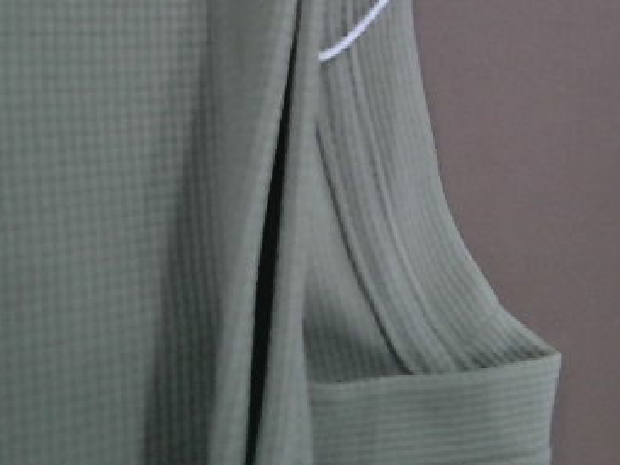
### Range to the spot at x=97, y=87?
Along the camera's viewing axis, the spot at x=97, y=87 is 14.0 cm out.

### Range to the spot at x=153, y=80?
Along the camera's viewing axis, the spot at x=153, y=80 is 14.3 cm out.

### Range to the spot at x=277, y=413?
Along the camera's viewing axis, the spot at x=277, y=413 is 14.0 cm out.

### Range to the spot at x=38, y=2?
Along the camera's viewing axis, the spot at x=38, y=2 is 13.6 cm out.

